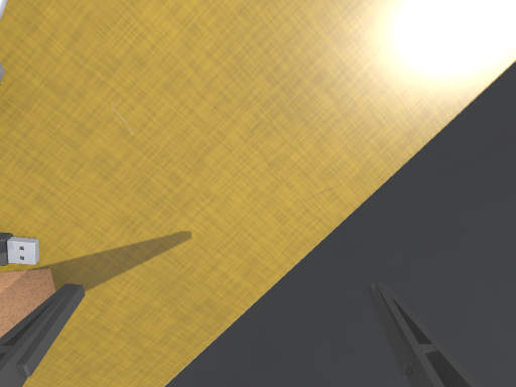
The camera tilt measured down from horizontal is 69 deg.
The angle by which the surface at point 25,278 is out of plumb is 0 deg.
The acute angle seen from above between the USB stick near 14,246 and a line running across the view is 10 deg.
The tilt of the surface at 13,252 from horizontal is 0 deg.
